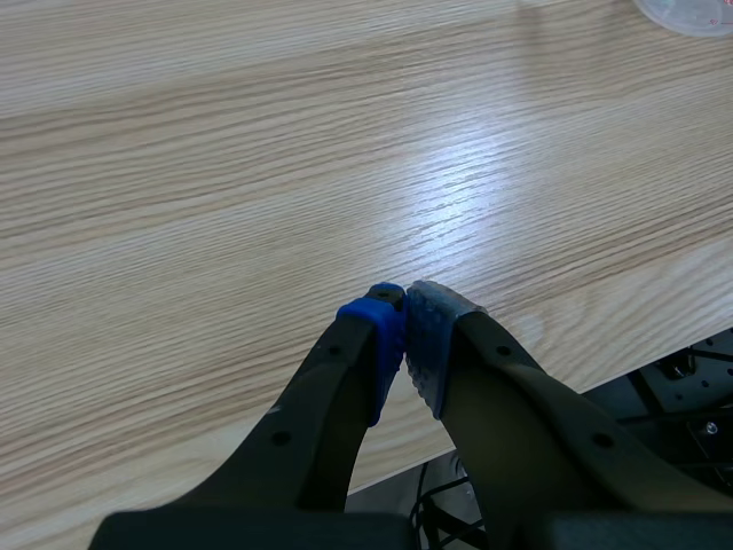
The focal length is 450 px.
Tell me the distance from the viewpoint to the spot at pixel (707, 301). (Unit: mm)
Somewhere near 188 mm.
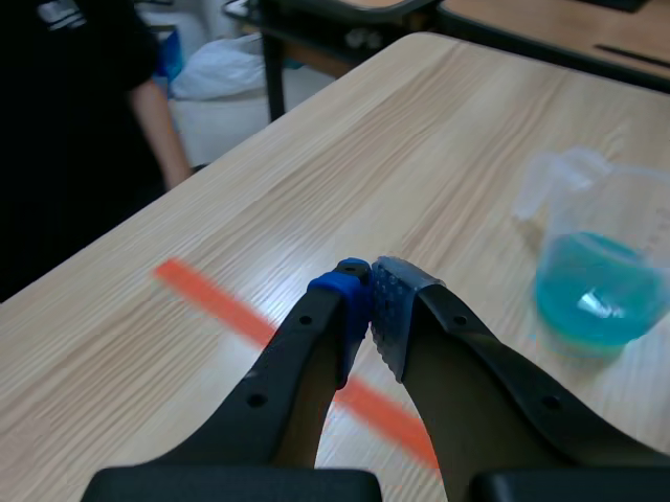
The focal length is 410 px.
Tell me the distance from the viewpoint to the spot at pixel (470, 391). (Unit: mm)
Somewhere near 70 mm.
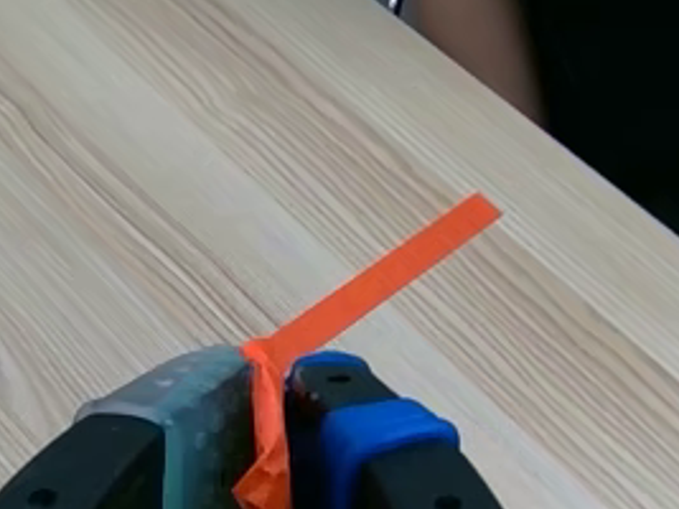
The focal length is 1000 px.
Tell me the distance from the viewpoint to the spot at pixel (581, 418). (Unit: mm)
Somewhere near 463 mm.
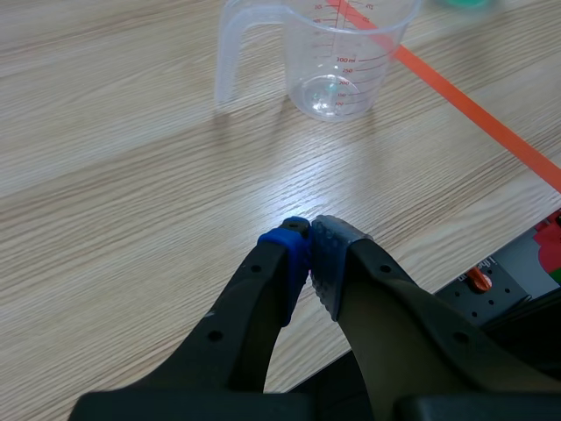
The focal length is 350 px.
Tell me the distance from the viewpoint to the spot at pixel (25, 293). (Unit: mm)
Somewhere near 204 mm.
